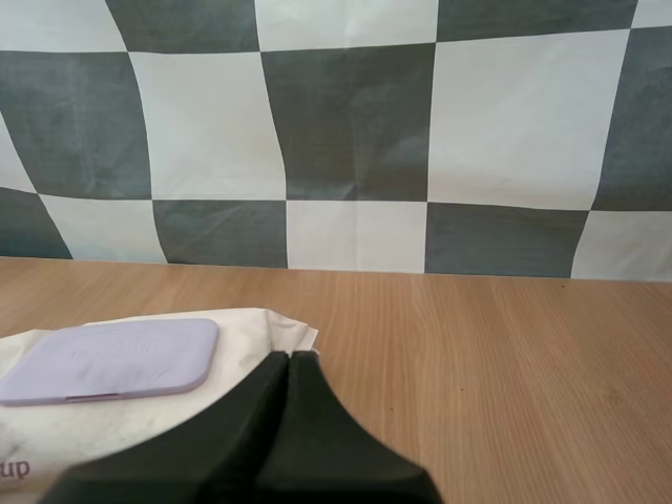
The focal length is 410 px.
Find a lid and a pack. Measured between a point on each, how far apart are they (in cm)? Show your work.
Lid: at (110, 360), depth ≈ 22.8 cm
Pack: at (159, 390), depth ≈ 21.2 cm
Difference across the image ≈ 3.7 cm
Depth difference = 22.8 - 21.2 = 1.6 cm
Distance = √(difference across the image² + depth difference²) = √(3.7² + 1.6²) = 4.0 cm
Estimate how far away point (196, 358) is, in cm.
23.1
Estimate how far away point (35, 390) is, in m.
0.210
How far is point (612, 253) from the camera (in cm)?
42.0
